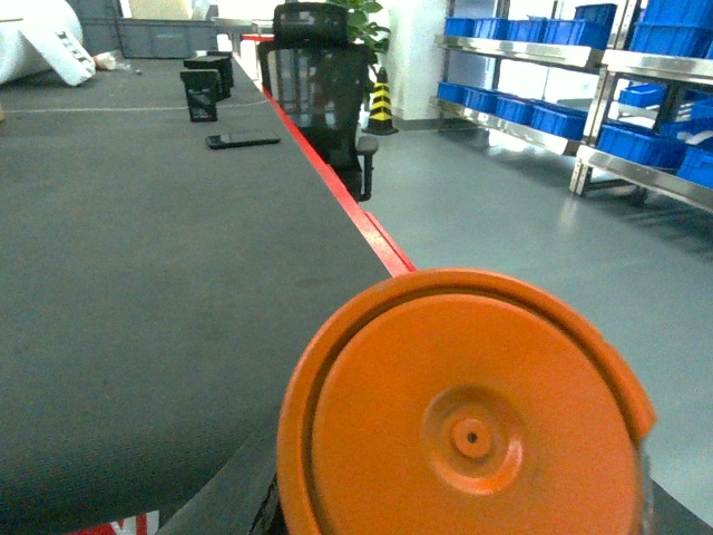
Where along the depth axis is the round orange cap @ <468, 429>, counting from the camera?
A. 1.9 cm B. 12.3 cm C. 6.6 cm D. 3.5 cm

C.

Where along the depth axis is the spot at <243, 344>, counting from the camera?
A. 44.8 cm B. 83.2 cm

A.

Where along the depth axis is the spot at <211, 321>, counting from the camera?
A. 23.2 cm B. 97.8 cm C. 47.6 cm D. 200.7 cm

C.

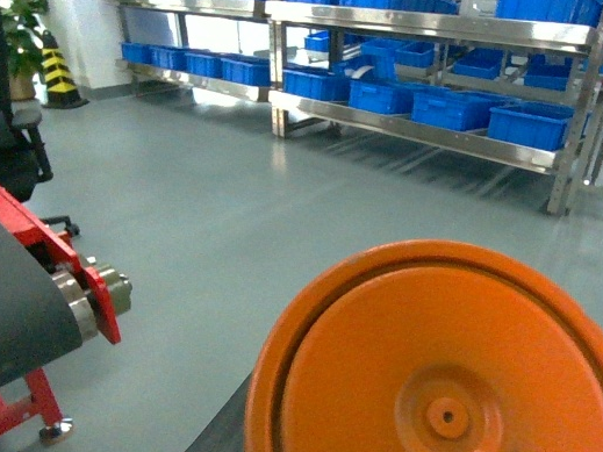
Where along the depth axis is the spot at <600, 411>, counting from the camera?
A. 6.0 cm B. 2.2 cm C. 1.3 cm D. 3.6 cm

A.

Where along the depth axis is the spot at <562, 367>, counting from the camera?
A. 3.3 cm B. 1.8 cm C. 6.2 cm

C.

Where along the depth axis is the spot at <469, 450>, counting from the camera?
A. 6.3 cm B. 4.0 cm

A.

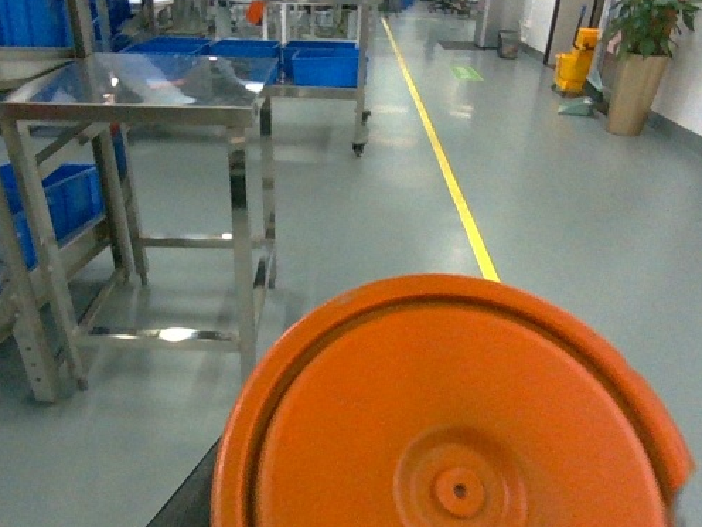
Where along the depth axis is the round orange plastic cap @ <449, 465>, counting from the camera?
A. 4.5 cm B. 7.1 cm C. 1.9 cm D. 2.9 cm

B.

Where along the depth axis is the spot at <446, 490>, counting from the camera?
A. 7.0 cm B. 3.8 cm

A.

Where along the depth axis is the spot at <70, 342>, counting from the camera?
A. 505.7 cm B. 269.6 cm C. 143.8 cm

C.

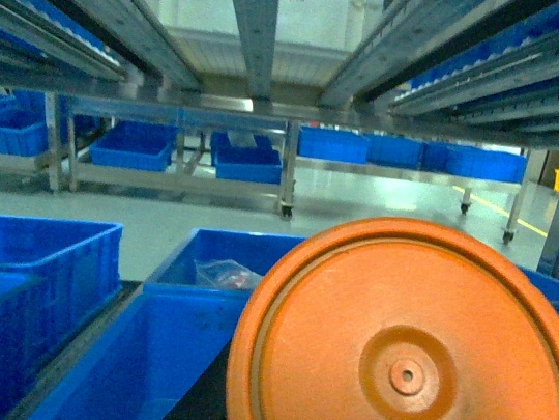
Where along the depth axis is the spot at <316, 67>, counting from the camera?
A. 73.4 cm B. 104.7 cm C. 149.4 cm D. 51.5 cm

A.

Where along the depth axis is the round orange cap @ <403, 365>, counting from the camera?
A. 14.1 cm B. 30.2 cm C. 6.6 cm

C.

Where along the depth axis is the spot at <265, 53>, counting from the camera?
A. 53.0 cm B. 103.3 cm

A.

